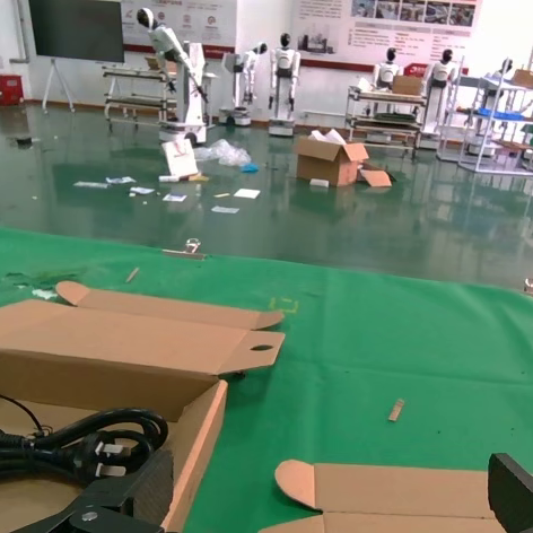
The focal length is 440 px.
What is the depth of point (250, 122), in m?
5.83
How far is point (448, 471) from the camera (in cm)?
37.7
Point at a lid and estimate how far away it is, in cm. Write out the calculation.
Position in the image: (80, 296)
Edges: (57, 291), (278, 323)
Size in the image = sqrt((278 - 57)^2 + (323 - 291)^2) = 223 px
Actual size: about 29.2 cm
Depth = focal length * actual size / size in the image = 440 * 29.2 / 223 = 57.6 cm
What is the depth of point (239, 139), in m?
5.51
